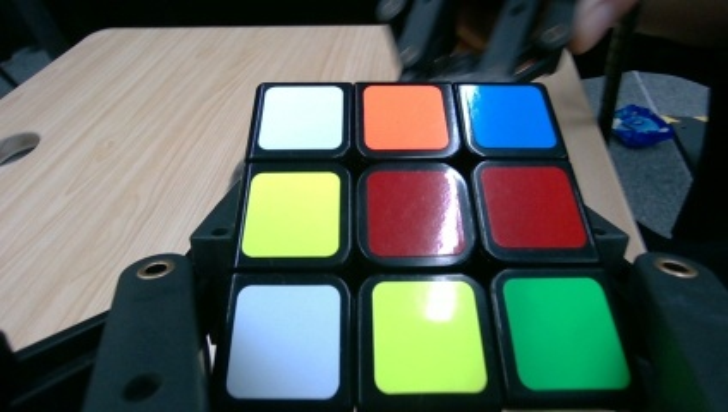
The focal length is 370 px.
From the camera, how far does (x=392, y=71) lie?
0.380 m

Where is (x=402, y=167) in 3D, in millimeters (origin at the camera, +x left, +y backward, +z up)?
(-8, -79, 8)

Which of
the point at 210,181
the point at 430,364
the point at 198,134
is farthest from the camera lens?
the point at 198,134

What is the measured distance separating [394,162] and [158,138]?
324mm

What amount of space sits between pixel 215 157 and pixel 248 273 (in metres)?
0.269

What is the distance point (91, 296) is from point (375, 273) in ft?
0.791

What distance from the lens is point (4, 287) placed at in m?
0.242

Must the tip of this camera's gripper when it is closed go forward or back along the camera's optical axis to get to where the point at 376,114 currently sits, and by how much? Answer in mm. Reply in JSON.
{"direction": "back", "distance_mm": 26}

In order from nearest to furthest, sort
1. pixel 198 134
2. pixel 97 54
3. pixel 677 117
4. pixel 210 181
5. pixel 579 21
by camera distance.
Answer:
1. pixel 579 21
2. pixel 210 181
3. pixel 198 134
4. pixel 97 54
5. pixel 677 117

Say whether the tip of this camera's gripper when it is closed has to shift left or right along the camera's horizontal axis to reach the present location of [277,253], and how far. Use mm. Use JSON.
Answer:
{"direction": "left", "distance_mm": 26}

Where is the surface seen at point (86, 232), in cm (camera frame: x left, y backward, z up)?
(20.1, -26.7, -1.9)

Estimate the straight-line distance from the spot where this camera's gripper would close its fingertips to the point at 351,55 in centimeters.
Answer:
34.0

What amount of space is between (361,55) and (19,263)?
1.129 ft

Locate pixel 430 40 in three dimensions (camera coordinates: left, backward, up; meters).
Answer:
(-0.024, -0.138, 0.062)

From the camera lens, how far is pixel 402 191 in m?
0.076

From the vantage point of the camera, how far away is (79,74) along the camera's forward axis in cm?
42.8

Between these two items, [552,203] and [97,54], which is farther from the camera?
[97,54]

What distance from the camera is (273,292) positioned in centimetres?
6.7

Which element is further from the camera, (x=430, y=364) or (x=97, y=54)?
(x=97, y=54)

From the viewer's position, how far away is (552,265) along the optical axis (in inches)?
2.69

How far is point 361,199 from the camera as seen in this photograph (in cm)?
7.5

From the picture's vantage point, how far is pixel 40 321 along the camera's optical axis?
22.3 cm

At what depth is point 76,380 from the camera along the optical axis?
6.2 centimetres

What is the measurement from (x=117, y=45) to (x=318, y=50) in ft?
0.889

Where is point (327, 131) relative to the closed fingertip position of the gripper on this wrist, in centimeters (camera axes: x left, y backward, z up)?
(1.8, 2.8, 1.9)

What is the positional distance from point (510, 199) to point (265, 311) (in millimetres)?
51

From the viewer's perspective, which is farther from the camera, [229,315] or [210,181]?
[210,181]
